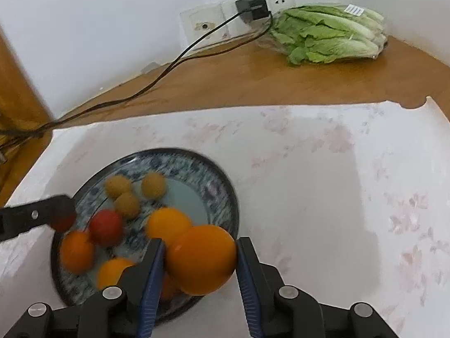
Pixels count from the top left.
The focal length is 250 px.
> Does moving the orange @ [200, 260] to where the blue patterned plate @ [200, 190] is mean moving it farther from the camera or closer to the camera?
farther
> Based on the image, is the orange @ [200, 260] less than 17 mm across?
No.
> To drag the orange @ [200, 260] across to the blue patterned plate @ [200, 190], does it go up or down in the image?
up
